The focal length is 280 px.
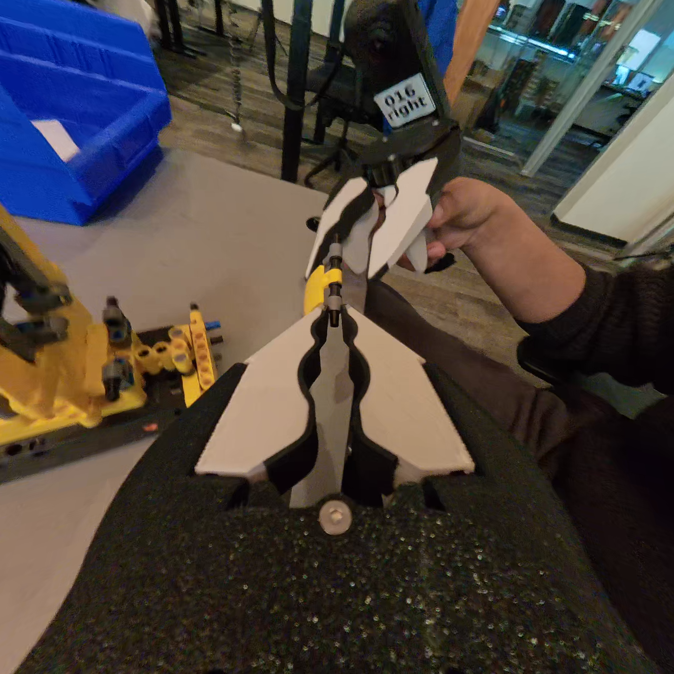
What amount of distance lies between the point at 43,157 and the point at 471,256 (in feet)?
1.258

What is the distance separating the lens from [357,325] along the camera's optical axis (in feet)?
0.384

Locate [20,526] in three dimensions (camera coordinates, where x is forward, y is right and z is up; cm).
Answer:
(13.0, -14.5, -8.7)

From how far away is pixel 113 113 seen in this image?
0.329 meters

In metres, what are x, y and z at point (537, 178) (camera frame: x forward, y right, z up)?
(3.046, 2.165, 1.704)

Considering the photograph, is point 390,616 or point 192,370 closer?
point 390,616

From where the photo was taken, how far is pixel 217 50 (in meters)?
3.199

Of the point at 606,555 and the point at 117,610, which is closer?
the point at 117,610

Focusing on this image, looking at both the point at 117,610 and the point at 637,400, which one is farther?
the point at 637,400

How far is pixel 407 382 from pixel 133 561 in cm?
7.3

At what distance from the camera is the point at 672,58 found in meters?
3.143

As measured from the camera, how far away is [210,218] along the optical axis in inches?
11.50

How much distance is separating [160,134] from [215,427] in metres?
2.454

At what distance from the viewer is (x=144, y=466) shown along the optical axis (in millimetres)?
64

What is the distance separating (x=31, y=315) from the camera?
10.9 cm

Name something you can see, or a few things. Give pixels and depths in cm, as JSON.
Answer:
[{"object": "grey desk", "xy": [189, 233], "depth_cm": 27.1}, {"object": "black axle", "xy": [335, 289], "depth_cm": 15.0}]

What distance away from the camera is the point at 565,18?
3.845m

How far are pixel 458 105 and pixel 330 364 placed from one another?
4.166 m
